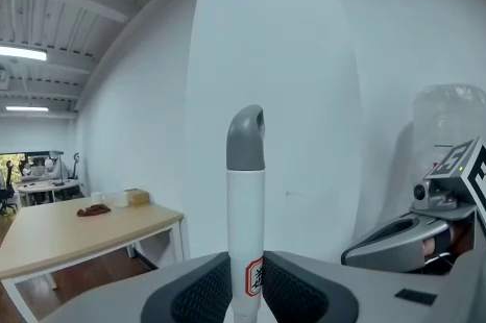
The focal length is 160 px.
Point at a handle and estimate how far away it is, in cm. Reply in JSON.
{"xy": [246, 210], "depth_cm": 9.1}
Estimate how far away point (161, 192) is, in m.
1.032
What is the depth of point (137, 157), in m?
1.165
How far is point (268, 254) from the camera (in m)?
0.098
